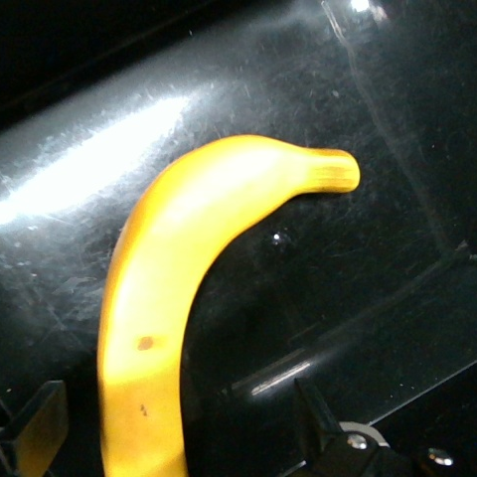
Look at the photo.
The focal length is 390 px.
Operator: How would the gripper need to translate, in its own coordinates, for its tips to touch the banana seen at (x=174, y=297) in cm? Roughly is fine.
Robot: 0 left, 4 up, 2 back
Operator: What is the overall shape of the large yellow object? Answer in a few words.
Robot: Curved, like a hook
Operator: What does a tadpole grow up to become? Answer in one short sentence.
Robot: A tadpole grows up to become a frog or a toad.
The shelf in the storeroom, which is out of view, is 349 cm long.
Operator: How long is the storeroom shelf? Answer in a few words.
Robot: 349 cm
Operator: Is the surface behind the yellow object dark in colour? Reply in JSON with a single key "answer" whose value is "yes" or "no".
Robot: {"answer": "yes"}
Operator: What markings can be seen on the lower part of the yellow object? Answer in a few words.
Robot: Small brown spots
